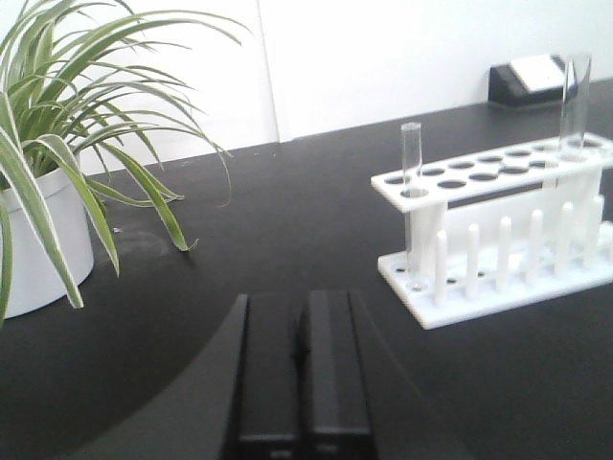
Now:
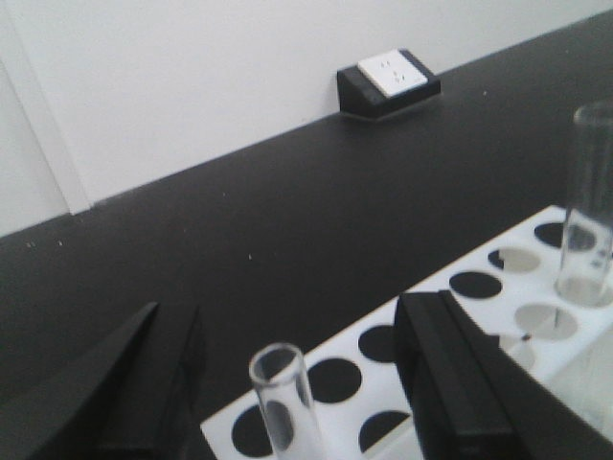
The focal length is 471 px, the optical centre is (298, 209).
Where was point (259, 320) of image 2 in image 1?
hidden
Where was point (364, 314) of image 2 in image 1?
[462, 203]
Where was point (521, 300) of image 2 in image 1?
[536, 158]
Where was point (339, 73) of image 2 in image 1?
[492, 68]
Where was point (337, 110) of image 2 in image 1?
[485, 99]
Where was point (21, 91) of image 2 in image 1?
[269, 57]
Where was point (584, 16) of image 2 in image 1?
out of view
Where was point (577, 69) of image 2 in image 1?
out of view
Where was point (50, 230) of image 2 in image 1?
[267, 149]
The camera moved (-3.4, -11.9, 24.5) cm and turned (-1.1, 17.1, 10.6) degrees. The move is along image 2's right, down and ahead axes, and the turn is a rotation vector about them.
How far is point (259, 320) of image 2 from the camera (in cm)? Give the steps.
Match in image 1: hidden, so can't triangulate
Depth by eye ≈ 37.0 cm
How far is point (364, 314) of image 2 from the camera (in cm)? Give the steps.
Match in image 1: (462, 203)
Lens distortion: small
With the camera's turn undone = (462, 203) rotated by (1.1, -17.1, -10.6) degrees = (312, 179)
Disparity in y = 179 - 314 = -135 px
Pixels from centre = 179 - 209 = -30 px
Depth = (focal length * move down - pixels from centre * move ahead) / disparity = (471 * (-11.9) - (-30) * 24.5) / (-135) = (-5604.9 - (-735)) / (-135) = -4869.9 / (-135) = 36.1 cm
